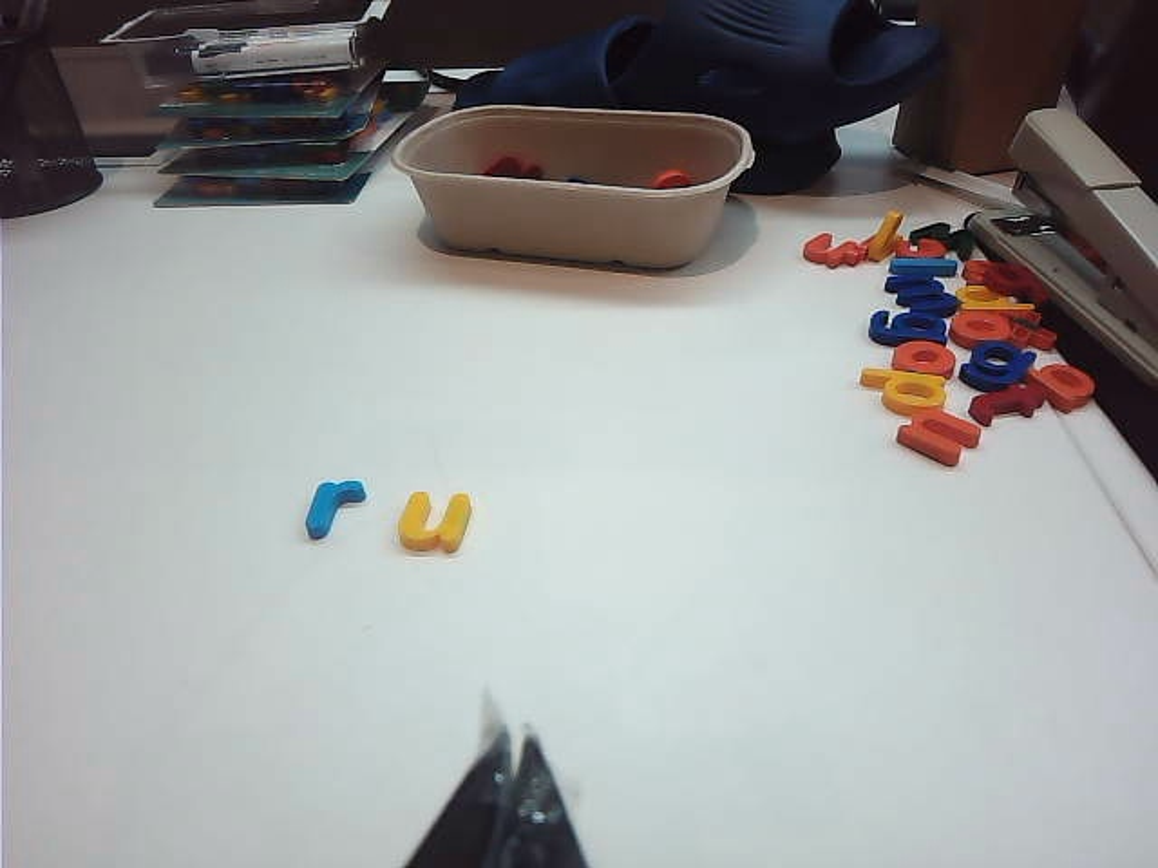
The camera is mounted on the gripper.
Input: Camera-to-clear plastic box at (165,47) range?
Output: 0.539 m
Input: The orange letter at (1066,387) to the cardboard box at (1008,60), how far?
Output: 0.249 m
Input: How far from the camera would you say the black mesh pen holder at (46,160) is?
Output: 0.524 m
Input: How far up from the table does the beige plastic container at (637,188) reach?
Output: 0.049 m
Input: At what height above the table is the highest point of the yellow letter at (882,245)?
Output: 0.019 m
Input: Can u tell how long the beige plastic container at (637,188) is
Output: 0.159 m
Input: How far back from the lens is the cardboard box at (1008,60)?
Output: 0.474 m
